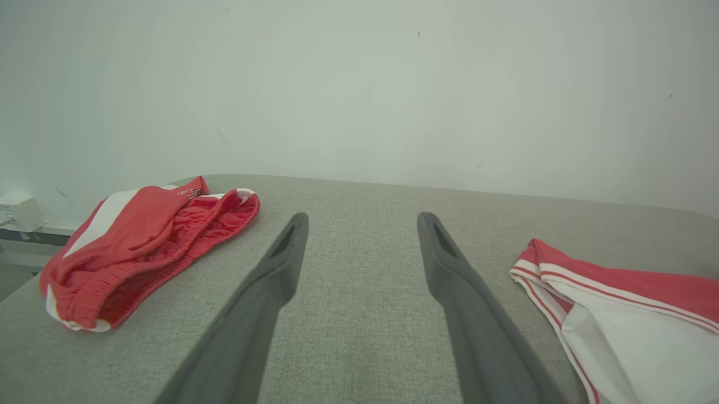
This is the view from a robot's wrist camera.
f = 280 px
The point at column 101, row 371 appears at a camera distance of 173 mm.
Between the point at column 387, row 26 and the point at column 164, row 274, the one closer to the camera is the point at column 164, row 274.
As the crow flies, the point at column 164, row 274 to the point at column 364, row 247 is 189 mm.
